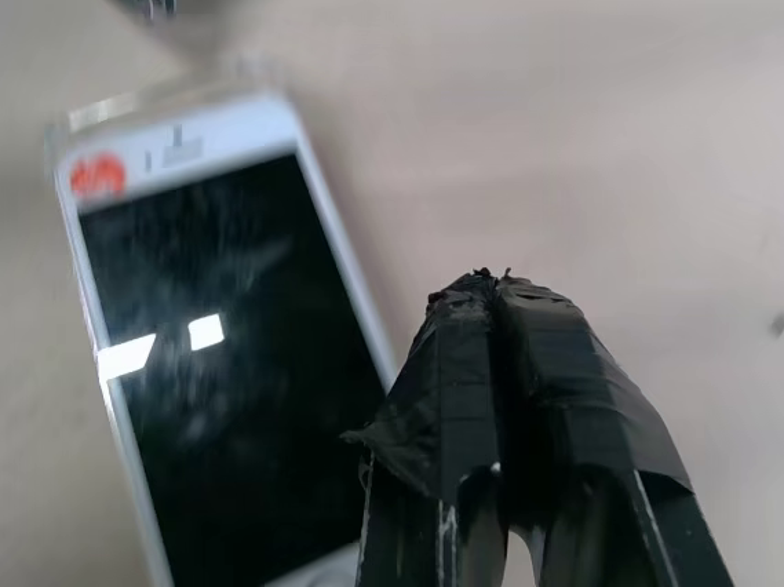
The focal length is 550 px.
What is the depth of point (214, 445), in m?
0.12
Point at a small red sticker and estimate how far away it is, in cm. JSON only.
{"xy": [99, 174], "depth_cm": 13.3}
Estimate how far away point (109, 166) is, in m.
0.13
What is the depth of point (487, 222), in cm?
14.1
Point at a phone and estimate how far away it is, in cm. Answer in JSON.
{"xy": [243, 352], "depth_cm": 12.2}
